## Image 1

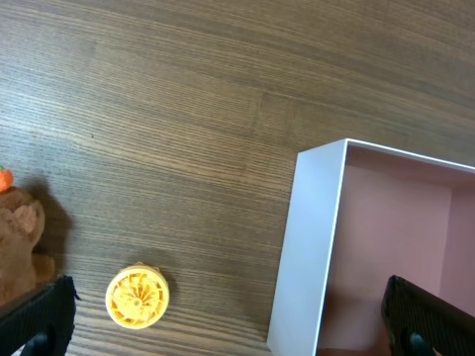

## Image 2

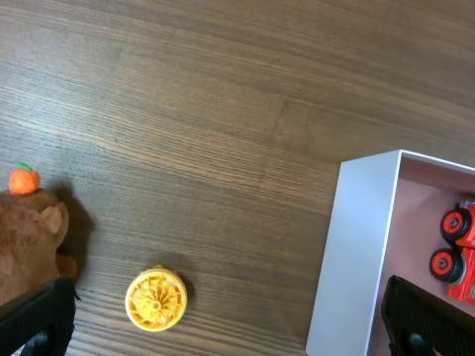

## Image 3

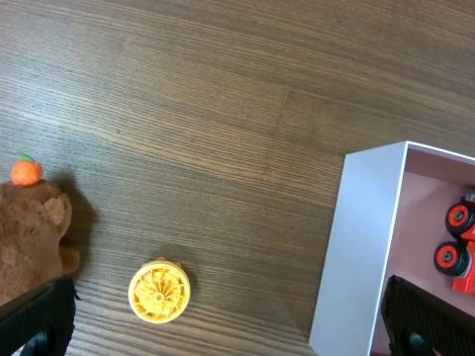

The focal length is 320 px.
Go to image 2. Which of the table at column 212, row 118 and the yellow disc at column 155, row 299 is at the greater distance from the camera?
table

